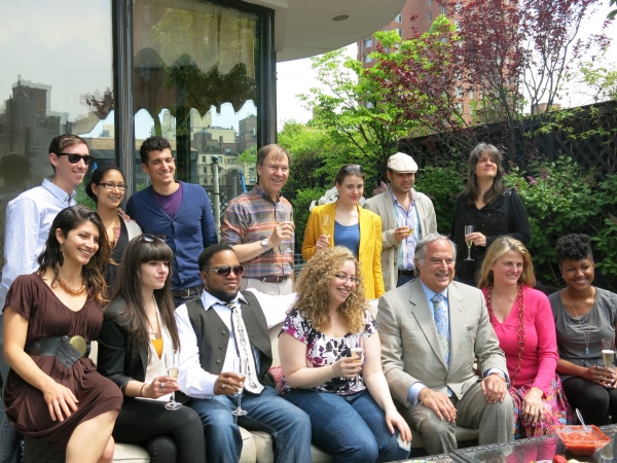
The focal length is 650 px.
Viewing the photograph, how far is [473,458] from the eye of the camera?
3.34 metres

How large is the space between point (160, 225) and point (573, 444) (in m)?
2.88

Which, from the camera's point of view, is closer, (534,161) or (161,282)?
(161,282)

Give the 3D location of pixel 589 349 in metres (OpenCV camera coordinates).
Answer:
(1.95, 0.82, 4.51)

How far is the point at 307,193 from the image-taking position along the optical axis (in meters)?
15.9

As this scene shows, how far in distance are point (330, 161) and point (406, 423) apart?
11.8 m

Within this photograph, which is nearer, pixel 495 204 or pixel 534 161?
pixel 495 204

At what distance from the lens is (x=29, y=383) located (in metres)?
3.23

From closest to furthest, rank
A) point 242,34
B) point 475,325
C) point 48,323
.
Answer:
point 48,323
point 475,325
point 242,34

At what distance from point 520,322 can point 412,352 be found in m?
0.84

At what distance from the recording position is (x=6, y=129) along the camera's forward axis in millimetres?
5285

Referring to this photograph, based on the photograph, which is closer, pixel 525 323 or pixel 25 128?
pixel 525 323

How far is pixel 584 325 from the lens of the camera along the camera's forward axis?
4.54m

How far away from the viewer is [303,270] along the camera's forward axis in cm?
405

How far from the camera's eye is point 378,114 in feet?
44.6

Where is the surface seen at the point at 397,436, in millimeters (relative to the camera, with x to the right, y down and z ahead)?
(510, 1176, 3723)

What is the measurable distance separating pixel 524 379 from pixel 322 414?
148cm

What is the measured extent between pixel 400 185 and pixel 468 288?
1440mm

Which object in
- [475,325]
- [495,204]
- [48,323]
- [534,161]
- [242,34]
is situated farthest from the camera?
[534,161]

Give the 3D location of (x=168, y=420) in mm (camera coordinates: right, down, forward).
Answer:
(-736, 989, 3406)

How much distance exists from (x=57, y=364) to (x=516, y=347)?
2.85 metres

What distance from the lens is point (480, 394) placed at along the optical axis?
13.2 feet

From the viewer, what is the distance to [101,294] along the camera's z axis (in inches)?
142
